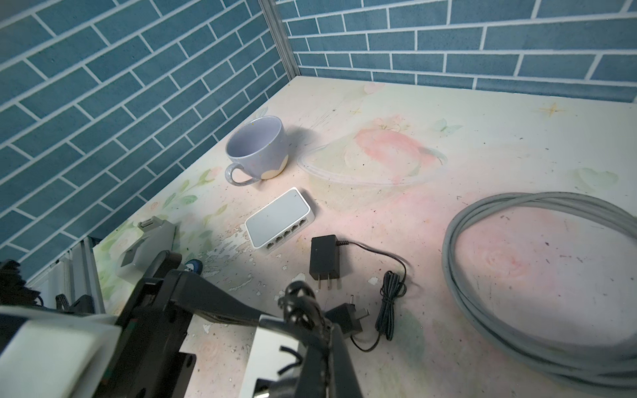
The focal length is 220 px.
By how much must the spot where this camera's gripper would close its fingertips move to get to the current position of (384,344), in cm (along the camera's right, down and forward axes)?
(6.5, 8.5, 14.5)

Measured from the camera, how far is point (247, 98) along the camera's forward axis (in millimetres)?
722

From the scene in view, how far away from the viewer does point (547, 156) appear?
30.7cm

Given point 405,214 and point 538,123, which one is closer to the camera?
point 405,214

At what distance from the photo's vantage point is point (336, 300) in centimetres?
28.1

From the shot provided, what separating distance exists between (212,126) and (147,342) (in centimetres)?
66.6

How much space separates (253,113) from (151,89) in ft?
0.809

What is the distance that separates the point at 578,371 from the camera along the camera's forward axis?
0.180 metres

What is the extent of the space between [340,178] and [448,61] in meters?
0.331

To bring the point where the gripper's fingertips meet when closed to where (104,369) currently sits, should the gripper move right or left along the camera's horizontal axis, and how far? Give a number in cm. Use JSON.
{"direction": "left", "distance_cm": 8.6}

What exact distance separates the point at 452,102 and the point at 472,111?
0.047 metres

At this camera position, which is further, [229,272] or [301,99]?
[301,99]

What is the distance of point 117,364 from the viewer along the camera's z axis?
12.4cm

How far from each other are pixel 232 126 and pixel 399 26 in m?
0.528

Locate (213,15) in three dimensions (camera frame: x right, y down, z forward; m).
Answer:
(-0.286, -0.468, 0.579)

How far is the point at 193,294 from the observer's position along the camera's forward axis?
150mm

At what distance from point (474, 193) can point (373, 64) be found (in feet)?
1.424

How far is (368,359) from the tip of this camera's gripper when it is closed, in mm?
178

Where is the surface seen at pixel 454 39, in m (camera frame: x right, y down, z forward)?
(0.249, -0.303, 0.429)

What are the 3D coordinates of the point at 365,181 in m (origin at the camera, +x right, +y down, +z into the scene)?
(0.070, -0.043, 0.381)

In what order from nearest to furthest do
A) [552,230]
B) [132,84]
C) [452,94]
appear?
1. [552,230]
2. [452,94]
3. [132,84]

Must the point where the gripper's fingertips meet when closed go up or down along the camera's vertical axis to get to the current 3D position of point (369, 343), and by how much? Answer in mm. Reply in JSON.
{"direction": "down", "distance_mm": 87}

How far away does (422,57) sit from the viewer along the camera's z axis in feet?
1.610

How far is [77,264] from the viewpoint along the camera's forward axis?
1.646 feet

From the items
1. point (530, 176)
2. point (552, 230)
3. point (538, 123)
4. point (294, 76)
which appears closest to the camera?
point (552, 230)

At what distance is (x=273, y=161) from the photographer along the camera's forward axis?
42.1 cm

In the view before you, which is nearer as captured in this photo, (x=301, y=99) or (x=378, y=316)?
(x=378, y=316)
